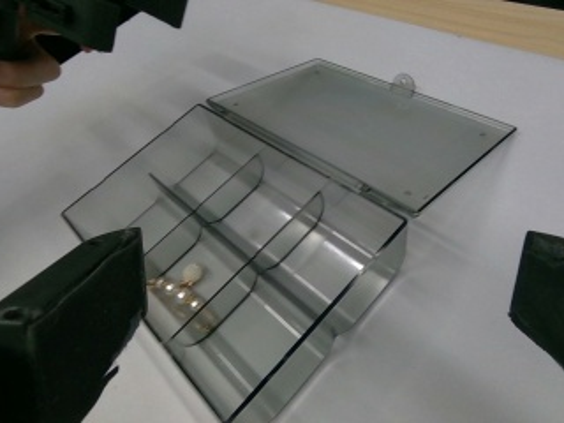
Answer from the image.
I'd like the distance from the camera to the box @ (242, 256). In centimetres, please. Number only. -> 25.1
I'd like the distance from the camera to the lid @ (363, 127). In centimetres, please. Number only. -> 29.1
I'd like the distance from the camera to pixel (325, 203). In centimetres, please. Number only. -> 24.3
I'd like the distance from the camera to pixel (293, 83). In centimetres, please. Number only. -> 34.5
